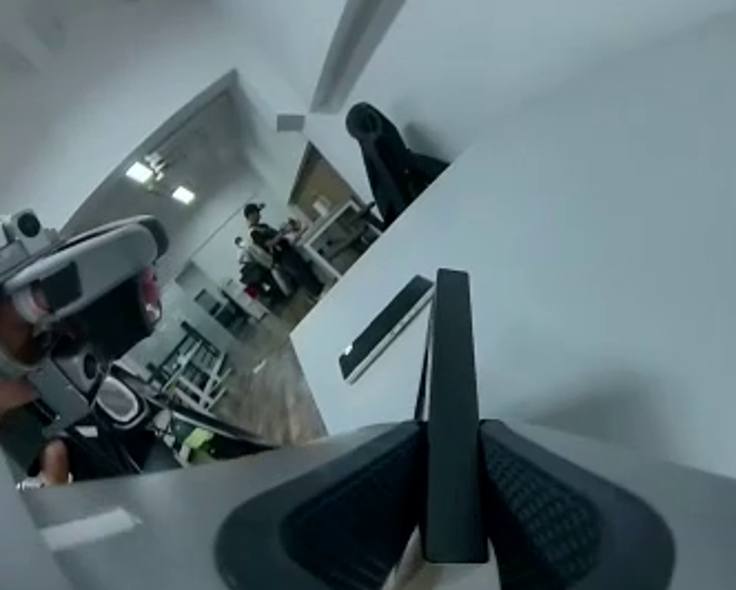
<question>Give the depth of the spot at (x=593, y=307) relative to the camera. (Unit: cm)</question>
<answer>It's roughly 20.8 centimeters from the lens.</answer>
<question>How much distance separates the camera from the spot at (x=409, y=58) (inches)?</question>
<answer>Somewhere near 52.3 inches.</answer>
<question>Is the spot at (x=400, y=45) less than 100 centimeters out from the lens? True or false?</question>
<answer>False.</answer>
